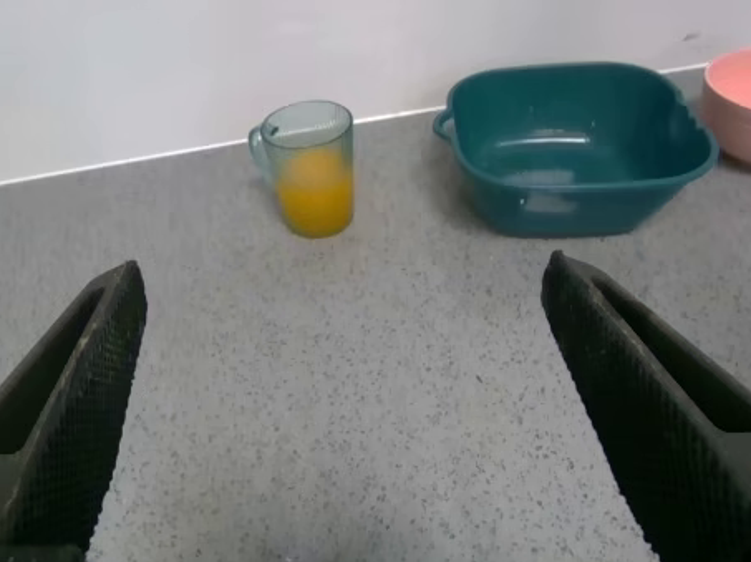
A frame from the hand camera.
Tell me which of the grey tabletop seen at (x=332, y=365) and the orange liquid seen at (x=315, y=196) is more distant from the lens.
orange liquid
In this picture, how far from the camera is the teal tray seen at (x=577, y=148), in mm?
566
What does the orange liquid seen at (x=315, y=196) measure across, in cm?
7.1
